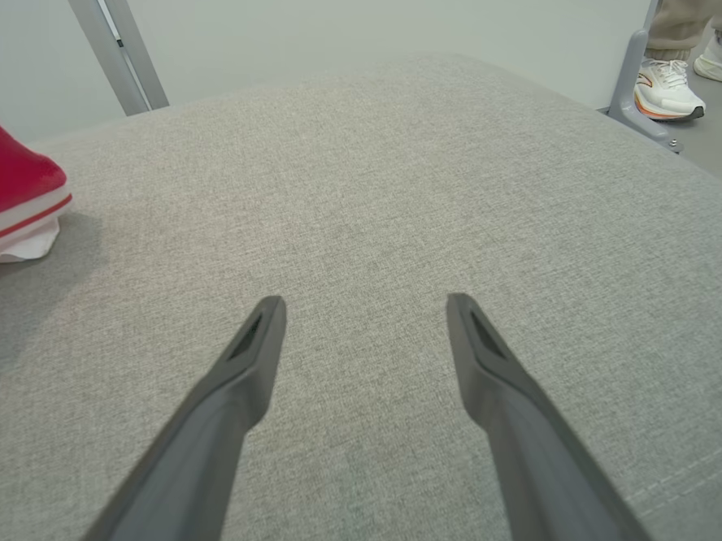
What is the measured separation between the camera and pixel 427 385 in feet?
0.54

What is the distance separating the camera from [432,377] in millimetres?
168

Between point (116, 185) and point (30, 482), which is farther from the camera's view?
point (116, 185)

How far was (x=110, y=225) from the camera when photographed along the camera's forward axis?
243 mm

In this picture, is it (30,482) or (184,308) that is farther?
(184,308)

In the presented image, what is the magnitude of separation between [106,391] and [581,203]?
0.26 m

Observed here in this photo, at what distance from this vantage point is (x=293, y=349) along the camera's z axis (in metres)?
0.18

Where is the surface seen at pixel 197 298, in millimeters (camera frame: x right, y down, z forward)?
(-82, 14, 198)

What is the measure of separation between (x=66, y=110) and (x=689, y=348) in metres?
0.83

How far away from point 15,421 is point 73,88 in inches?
26.03

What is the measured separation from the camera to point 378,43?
28.58 inches

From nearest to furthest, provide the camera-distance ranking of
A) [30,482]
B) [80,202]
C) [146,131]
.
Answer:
[30,482] → [80,202] → [146,131]

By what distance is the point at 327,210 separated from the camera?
239 millimetres

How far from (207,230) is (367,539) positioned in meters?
0.18

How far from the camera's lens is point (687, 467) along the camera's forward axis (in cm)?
14.7

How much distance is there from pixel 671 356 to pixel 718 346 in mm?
24

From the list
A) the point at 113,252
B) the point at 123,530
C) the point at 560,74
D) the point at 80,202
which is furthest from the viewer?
the point at 560,74

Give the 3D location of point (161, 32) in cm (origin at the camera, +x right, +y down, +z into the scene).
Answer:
(-31.6, -37.9, 61.9)

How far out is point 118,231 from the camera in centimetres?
23.7

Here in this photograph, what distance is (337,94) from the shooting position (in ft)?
1.22

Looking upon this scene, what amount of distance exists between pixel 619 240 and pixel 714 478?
0.379ft

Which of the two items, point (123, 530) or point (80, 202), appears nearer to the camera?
point (123, 530)

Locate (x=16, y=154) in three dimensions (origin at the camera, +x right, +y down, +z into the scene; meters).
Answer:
(-0.187, -0.063, 0.207)
